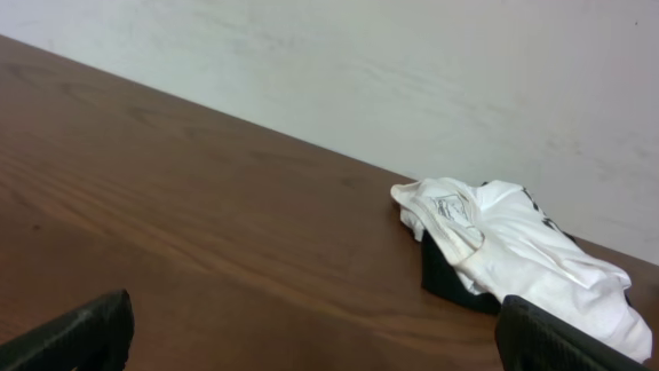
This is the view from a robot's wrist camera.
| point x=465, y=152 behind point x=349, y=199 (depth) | 93 millimetres |
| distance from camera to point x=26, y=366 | 60 millimetres |
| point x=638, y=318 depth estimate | 354 millimetres |
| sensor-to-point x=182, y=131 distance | 521 millimetres |
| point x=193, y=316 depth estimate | 277 millimetres |
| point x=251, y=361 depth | 261 millimetres |
